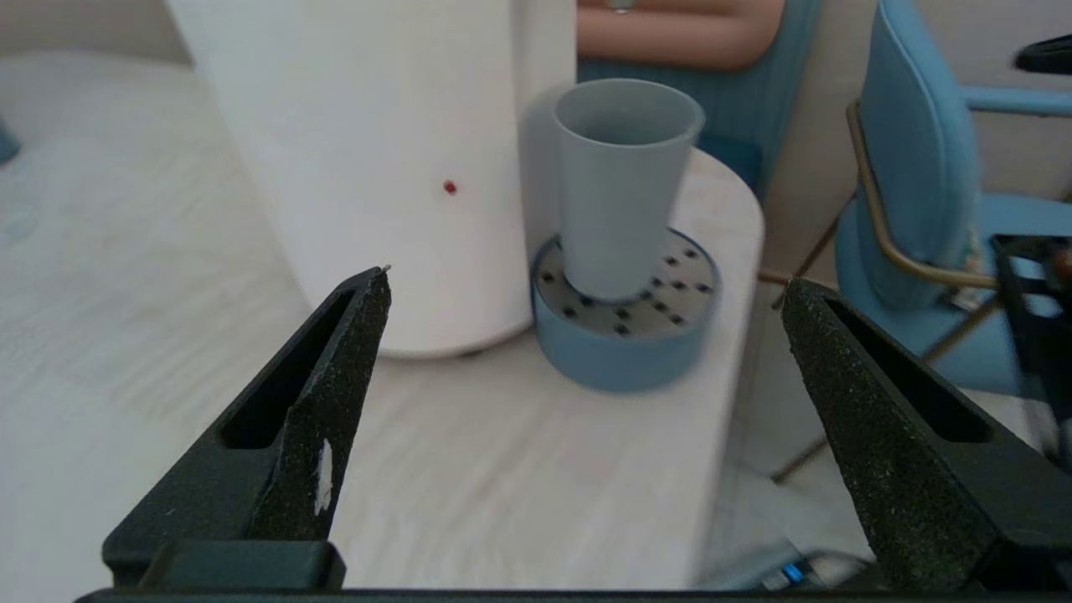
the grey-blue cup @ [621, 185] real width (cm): 6.7
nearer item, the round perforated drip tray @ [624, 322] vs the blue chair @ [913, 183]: round perforated drip tray
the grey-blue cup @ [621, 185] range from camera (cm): 27.9
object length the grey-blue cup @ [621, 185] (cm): 12.6
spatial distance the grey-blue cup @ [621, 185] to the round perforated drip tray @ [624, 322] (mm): 89
